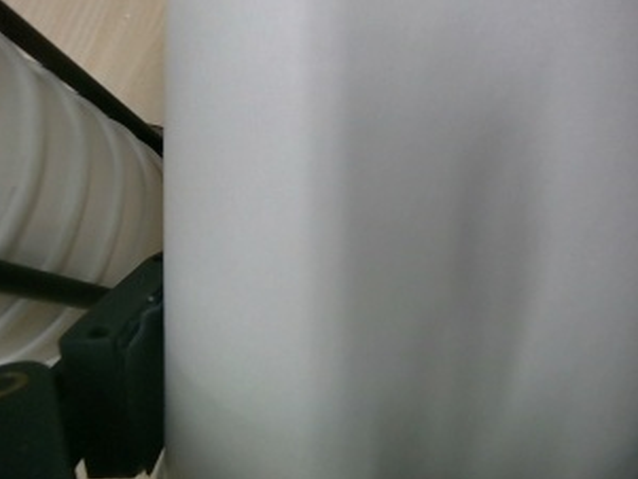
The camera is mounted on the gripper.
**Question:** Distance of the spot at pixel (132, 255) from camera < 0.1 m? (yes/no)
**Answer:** No

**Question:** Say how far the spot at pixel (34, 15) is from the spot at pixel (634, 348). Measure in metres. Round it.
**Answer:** 0.29 m

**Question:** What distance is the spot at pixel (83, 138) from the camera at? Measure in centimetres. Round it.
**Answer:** 12 cm

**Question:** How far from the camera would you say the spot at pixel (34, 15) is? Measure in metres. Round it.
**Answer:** 0.24 m

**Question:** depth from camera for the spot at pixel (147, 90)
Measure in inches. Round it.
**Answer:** 8 in

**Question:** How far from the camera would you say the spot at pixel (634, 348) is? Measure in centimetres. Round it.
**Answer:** 6 cm

